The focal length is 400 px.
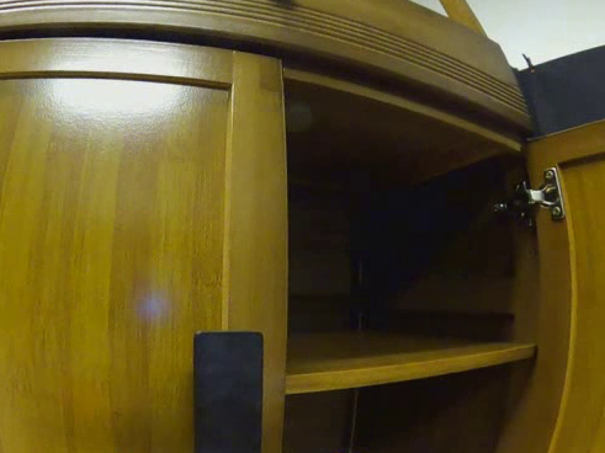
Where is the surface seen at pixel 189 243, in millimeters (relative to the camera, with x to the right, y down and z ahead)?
(-56, 9, 191)

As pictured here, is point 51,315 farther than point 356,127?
No

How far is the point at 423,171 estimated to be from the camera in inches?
18.86

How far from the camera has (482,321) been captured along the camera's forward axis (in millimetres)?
396

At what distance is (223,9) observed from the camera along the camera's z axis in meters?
0.234

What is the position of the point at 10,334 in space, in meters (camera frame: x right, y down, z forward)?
(-0.135, 0.053, 0.140)

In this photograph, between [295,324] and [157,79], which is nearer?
[157,79]

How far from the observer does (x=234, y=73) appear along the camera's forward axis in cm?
22.5

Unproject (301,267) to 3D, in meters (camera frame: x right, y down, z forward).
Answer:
(-0.001, 0.075, 0.629)

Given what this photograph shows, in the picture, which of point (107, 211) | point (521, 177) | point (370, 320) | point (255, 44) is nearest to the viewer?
point (107, 211)

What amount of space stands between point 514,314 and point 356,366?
216 mm

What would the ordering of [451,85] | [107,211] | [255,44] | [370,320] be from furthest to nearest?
1. [370,320]
2. [451,85]
3. [255,44]
4. [107,211]

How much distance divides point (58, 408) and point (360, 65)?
12.37 inches

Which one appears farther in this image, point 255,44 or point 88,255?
point 255,44

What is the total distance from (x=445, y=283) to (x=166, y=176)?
0.383 metres

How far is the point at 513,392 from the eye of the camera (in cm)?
32.8

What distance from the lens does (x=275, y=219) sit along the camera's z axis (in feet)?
0.695

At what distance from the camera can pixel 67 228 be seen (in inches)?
6.48

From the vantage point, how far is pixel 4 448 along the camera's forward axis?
4.75 inches

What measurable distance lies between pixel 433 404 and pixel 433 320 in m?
0.123

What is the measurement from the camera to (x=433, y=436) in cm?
42.0

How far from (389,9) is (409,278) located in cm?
38.5

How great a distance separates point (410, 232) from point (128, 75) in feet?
1.432
